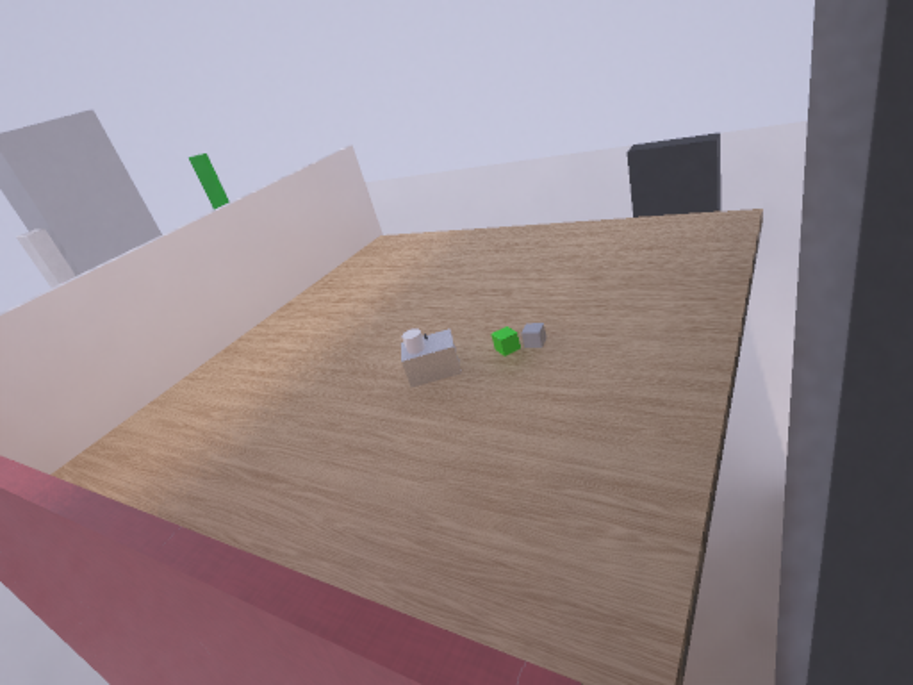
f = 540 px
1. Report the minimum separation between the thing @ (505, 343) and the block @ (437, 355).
0.06 m.
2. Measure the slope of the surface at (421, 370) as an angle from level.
90 degrees.
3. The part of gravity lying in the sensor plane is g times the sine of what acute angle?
61 degrees.
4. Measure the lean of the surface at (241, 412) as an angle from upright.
90 degrees.
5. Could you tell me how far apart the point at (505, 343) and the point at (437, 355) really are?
0.11 m.
